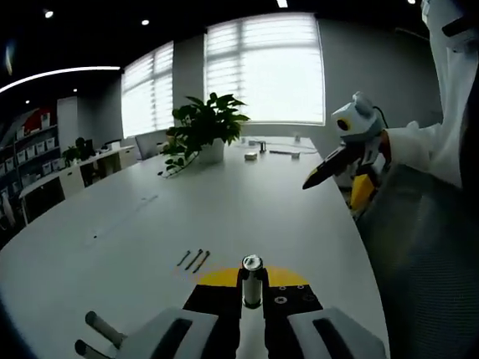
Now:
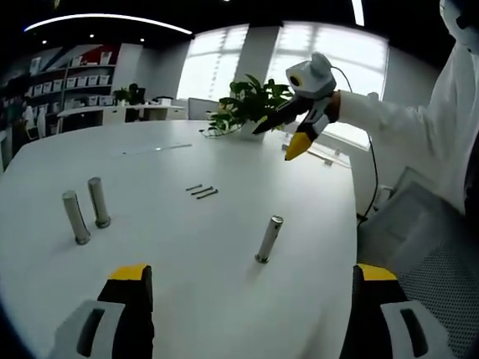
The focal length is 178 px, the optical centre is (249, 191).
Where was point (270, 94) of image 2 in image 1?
[215, 108]
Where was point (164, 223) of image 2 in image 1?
hidden
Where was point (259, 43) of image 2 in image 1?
[188, 57]
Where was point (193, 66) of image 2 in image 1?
[131, 100]
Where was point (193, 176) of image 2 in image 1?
[176, 240]
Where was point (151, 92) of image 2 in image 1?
[98, 141]
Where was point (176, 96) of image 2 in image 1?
[123, 136]
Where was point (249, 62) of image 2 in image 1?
[183, 79]
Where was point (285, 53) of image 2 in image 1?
[216, 59]
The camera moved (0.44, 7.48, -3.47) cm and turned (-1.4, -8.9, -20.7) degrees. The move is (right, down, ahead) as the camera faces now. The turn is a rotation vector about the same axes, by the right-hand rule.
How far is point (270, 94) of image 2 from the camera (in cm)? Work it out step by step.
Same point in image 1: (215, 108)
Lens distortion: too large to triangulate
Depth by eye ≈ 85.7 cm
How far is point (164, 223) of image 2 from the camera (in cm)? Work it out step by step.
Same point in image 1: hidden, so can't triangulate
Depth by eye ≈ 22.3 cm
